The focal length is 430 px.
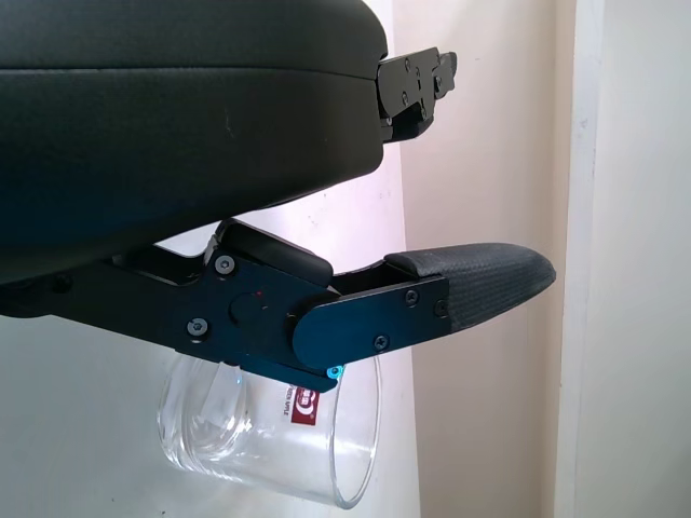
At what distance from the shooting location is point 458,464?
2.230ft

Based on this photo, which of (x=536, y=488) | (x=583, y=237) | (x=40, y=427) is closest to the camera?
(x=40, y=427)

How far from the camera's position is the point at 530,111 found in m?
0.530

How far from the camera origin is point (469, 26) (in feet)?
1.736

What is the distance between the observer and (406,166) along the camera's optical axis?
1.911 ft

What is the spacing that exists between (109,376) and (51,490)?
0.036 meters

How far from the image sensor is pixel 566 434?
0.515m

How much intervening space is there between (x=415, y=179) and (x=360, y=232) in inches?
8.78

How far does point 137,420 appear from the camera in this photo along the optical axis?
158mm

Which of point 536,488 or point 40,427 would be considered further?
point 536,488

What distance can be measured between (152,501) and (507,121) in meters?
0.543

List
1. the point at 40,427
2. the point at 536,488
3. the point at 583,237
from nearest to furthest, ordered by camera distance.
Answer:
the point at 40,427
the point at 583,237
the point at 536,488

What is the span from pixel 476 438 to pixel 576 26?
22.38 inches

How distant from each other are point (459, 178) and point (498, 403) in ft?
1.117

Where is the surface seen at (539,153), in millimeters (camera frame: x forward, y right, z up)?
(541, 249, 132)

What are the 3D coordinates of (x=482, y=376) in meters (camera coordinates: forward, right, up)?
(0.633, 0.206, -0.179)

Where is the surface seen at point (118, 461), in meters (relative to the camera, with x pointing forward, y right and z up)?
(0.150, -0.081, -0.073)

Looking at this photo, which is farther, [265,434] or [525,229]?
[525,229]

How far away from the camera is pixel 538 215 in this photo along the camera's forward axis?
55.6 centimetres

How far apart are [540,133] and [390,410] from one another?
396 mm

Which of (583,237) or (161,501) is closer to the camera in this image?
(161,501)

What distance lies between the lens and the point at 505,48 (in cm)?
52.5

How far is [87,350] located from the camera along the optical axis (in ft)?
0.464
